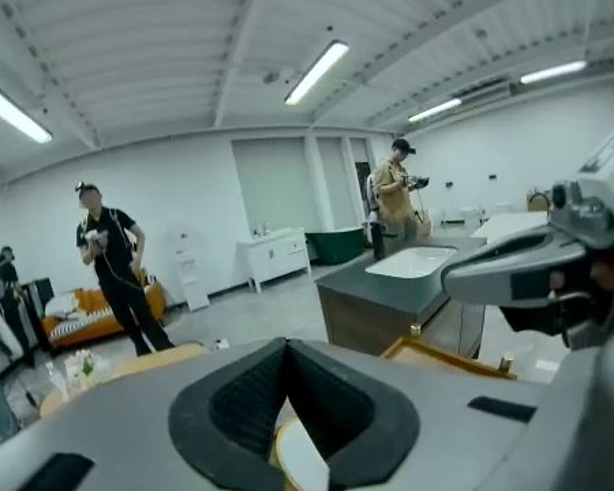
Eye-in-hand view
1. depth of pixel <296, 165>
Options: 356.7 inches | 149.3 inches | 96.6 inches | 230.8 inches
149.3 inches
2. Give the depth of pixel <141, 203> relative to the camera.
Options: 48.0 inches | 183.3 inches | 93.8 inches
93.8 inches
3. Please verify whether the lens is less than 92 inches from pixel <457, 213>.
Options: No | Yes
No
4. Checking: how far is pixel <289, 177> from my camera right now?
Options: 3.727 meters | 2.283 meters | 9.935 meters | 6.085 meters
3.727 meters
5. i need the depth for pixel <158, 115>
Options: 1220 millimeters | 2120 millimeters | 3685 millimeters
2120 millimeters
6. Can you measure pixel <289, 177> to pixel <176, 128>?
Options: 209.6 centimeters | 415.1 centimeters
209.6 centimeters
